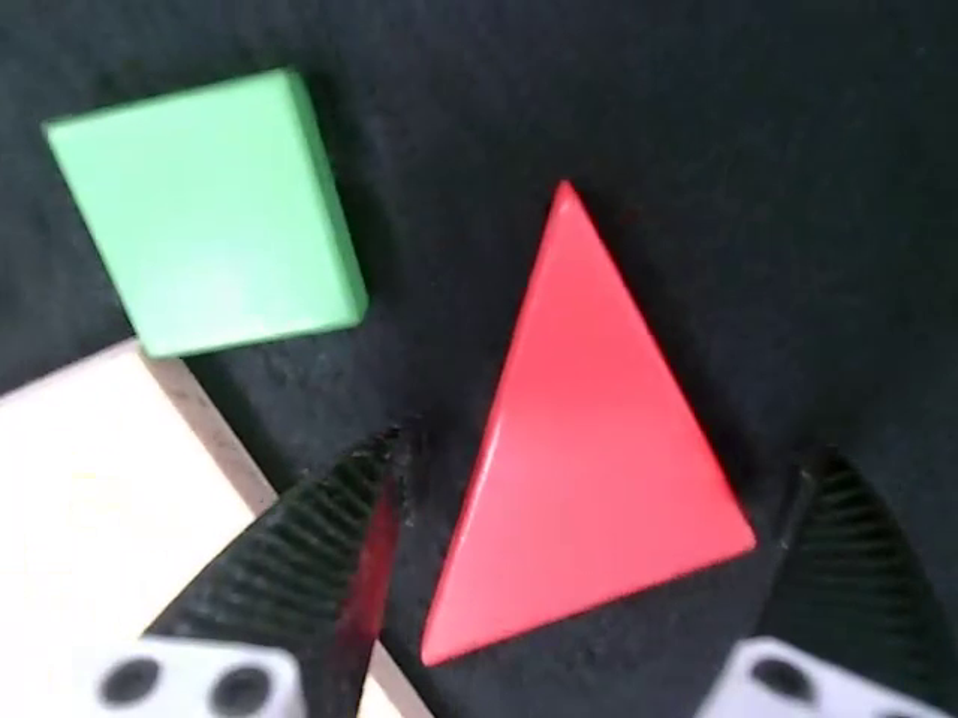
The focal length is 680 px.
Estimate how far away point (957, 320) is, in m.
0.105
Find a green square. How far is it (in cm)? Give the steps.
Pixel: (204, 190)
Edge pixels: (178, 94), (236, 343)
Span in pixels = √((236 - 178)² + (343 - 94)²) = 256 px
Actual span ≈ 3.6 cm
Depth = focal length · actual span / span in pixels = 680 · 3.6 / 256 = 9.6 cm
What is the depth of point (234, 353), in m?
0.116
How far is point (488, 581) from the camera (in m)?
0.126
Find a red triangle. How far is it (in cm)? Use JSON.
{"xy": [600, 500], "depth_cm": 11.6}
